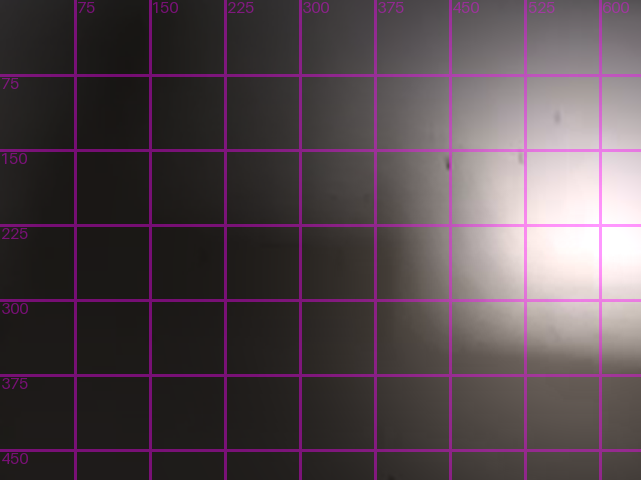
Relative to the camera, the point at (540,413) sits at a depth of 0.291 metres.
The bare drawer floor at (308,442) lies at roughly 0.281 metres from the camera.
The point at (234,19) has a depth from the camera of 0.325 metres.
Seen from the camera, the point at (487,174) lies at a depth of 0.316 metres.
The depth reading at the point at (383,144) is 0.316 metres.
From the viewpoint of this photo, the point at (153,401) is 0.280 metres away.
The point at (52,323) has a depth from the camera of 0.284 metres.
